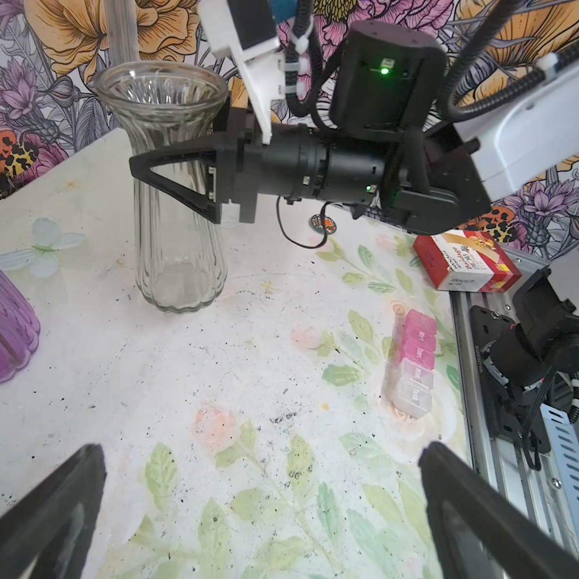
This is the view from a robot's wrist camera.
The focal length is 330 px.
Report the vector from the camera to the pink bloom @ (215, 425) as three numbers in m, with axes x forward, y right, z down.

0.342, -0.050, 0.144

